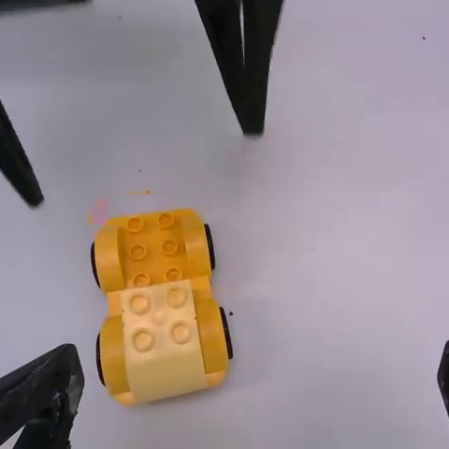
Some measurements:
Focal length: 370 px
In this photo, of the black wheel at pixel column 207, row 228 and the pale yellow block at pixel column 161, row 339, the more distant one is the black wheel.
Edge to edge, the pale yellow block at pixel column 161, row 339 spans 3 cm.
